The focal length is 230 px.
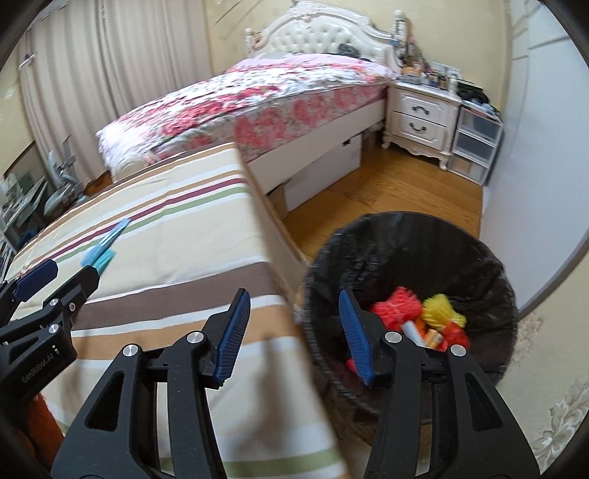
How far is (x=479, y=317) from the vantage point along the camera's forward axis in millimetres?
223

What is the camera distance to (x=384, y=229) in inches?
11.28

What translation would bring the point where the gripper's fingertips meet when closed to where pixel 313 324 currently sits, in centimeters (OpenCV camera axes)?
(1.6, 4.6, 7.7)

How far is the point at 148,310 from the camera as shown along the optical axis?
14.7cm

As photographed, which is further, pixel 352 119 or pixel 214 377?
pixel 352 119

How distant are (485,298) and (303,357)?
276 millimetres

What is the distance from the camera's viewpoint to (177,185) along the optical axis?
0.866ft

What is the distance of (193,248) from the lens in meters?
0.19

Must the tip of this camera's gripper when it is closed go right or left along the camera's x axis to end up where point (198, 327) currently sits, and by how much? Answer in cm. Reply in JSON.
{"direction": "left", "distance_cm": 6.7}

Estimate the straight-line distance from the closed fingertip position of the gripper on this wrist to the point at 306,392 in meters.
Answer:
0.06

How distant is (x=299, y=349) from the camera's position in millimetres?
128

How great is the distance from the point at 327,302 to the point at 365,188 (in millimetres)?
1132

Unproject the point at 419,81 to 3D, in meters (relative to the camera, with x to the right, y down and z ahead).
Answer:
(0.902, -1.131, 1.171)

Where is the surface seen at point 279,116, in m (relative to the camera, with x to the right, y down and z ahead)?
(-0.056, -0.437, 0.741)

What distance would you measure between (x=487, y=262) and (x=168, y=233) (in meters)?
0.39

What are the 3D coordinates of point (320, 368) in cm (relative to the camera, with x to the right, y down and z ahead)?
(2.1, 11.1, 17.0)

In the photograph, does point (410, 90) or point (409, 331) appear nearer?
point (409, 331)

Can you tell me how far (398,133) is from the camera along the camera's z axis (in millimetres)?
1406

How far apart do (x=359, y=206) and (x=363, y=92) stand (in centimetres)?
67.2

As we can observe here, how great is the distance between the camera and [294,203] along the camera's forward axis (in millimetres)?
1147

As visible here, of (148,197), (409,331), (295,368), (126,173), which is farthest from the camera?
(126,173)

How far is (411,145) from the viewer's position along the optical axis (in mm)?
1403

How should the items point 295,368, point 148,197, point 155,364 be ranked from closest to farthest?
1. point 155,364
2. point 295,368
3. point 148,197

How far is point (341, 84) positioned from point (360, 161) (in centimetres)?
58.4

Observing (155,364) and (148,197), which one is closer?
(155,364)

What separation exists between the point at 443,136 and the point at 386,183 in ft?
1.92

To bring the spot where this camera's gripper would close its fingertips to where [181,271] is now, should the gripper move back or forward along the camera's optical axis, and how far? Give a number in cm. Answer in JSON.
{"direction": "forward", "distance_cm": 4.1}
